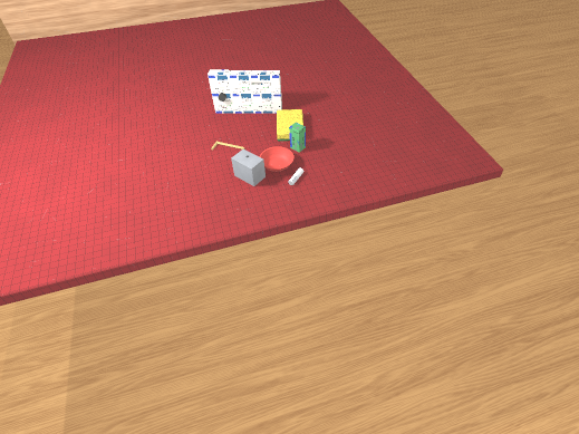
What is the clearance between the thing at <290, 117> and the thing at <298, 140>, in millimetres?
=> 10
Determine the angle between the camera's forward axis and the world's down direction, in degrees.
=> 41
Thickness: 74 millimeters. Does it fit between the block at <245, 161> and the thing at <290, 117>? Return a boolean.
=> True
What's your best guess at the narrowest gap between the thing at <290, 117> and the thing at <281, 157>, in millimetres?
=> 52
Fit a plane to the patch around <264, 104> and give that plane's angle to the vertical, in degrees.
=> 0
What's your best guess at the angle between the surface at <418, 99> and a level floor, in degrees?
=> 0
